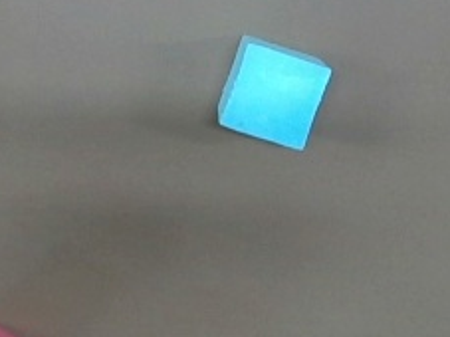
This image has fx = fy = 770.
breadth of the sky-blue block @ [272, 96]: 2.5 inches
sensor-to-sky-blue block @ [272, 96] distance: 20.5 inches
